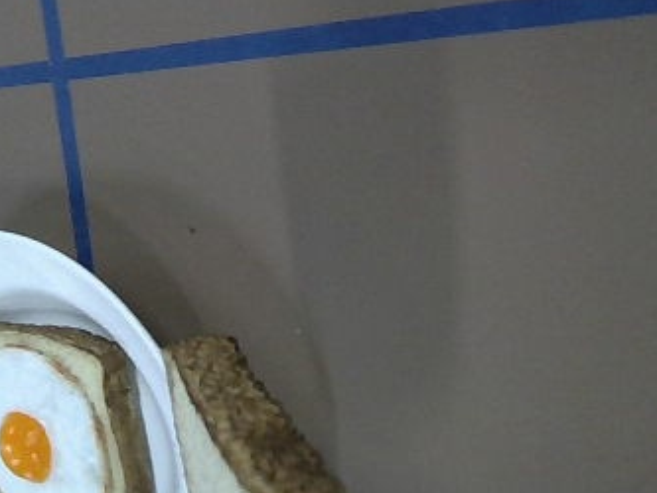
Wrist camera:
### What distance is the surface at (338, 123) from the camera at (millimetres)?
347 mm

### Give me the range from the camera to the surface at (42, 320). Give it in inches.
16.9 in

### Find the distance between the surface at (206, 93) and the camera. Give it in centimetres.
37.3 cm

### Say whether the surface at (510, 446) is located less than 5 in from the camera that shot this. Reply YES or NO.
NO

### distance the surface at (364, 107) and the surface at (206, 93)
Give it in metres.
0.072 m

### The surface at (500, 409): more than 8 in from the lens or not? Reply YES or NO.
YES

